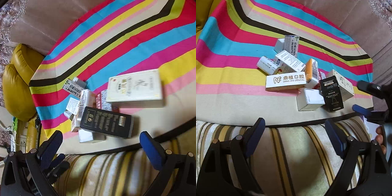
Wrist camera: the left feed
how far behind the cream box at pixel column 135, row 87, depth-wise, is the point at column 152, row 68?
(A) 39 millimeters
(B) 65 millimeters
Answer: A
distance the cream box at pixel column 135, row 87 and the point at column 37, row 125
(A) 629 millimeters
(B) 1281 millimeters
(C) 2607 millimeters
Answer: A
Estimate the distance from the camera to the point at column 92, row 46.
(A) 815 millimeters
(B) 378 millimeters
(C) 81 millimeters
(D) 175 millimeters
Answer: B
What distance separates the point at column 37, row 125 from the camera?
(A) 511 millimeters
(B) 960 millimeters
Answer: A
